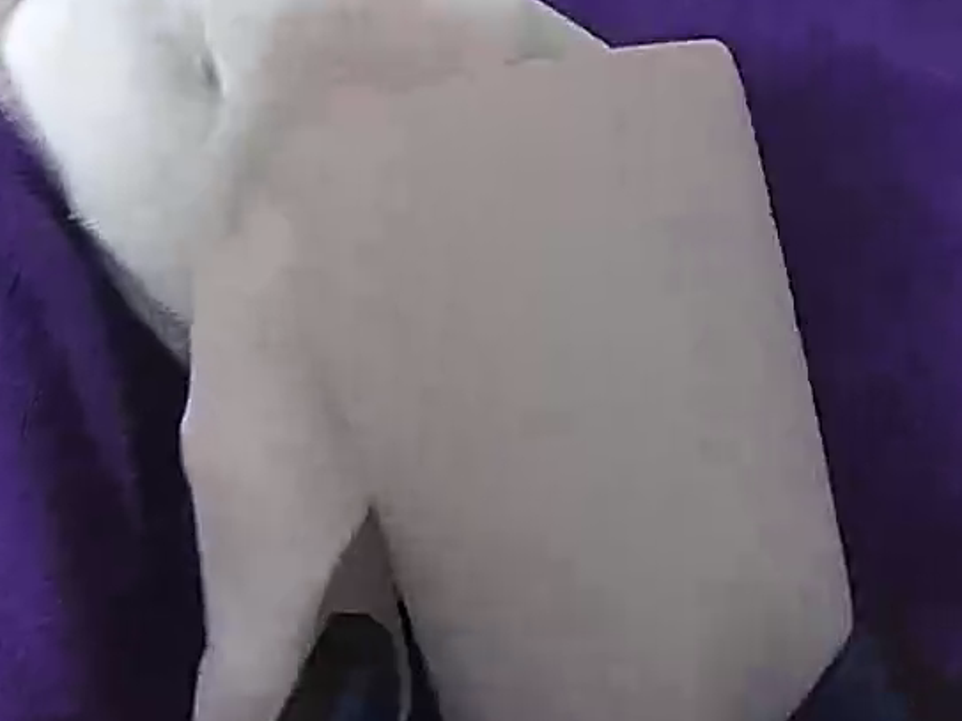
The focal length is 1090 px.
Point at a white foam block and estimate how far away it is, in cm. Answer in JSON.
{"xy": [569, 411], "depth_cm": 11.4}
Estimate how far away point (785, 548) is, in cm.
12.0
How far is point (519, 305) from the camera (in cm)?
11.4
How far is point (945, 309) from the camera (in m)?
0.23
